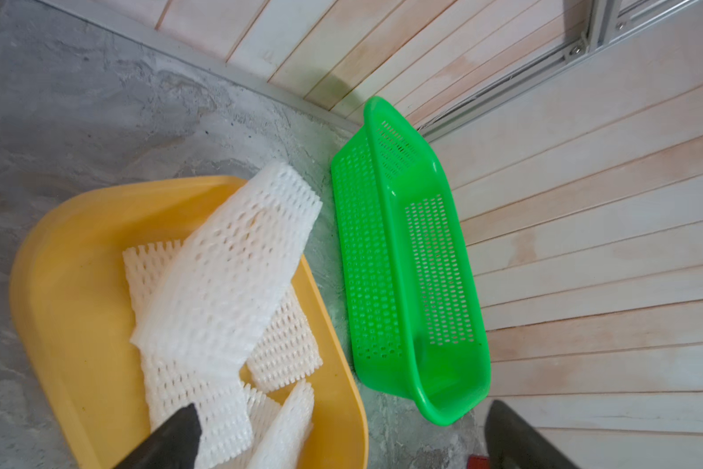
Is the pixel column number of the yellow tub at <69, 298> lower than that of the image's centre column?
Yes

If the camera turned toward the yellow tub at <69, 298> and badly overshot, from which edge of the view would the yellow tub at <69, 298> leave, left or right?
Right

